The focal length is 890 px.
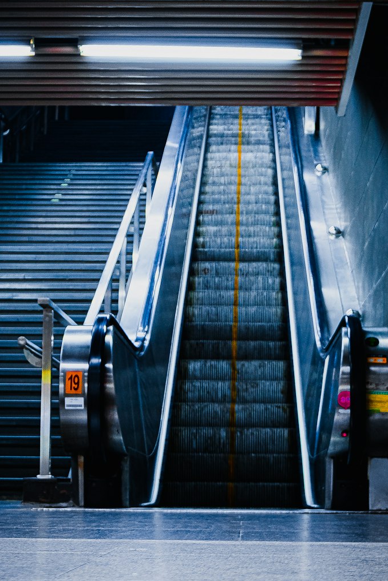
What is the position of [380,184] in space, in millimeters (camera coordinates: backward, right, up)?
(-7433, 1568, 896)

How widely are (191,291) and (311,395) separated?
313cm

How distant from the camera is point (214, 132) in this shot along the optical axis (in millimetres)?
14798

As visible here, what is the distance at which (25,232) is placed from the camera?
11.0 metres

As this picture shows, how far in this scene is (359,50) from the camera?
6739 millimetres

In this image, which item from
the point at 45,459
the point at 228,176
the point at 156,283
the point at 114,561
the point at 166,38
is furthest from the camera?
the point at 228,176

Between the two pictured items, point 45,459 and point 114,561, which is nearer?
point 114,561

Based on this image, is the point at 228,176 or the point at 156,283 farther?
the point at 228,176

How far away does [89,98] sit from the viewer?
8004 millimetres

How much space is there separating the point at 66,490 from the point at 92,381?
28.3 inches

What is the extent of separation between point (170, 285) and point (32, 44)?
3.20 meters

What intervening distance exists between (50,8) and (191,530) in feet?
13.7

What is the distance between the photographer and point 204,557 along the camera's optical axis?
258 centimetres

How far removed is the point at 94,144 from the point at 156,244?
989cm

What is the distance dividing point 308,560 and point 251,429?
17.0 feet

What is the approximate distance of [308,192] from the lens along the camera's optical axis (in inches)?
418

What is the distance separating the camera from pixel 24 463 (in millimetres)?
7003

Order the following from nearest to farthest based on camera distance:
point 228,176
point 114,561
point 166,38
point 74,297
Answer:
point 114,561
point 166,38
point 74,297
point 228,176

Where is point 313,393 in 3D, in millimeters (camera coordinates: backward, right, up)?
(-7029, 953, -823)

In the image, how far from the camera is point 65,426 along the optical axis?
5.85 metres

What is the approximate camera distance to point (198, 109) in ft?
49.2

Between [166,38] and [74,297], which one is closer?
[166,38]

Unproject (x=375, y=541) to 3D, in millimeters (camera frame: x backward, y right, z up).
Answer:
(-3177, 654, -906)
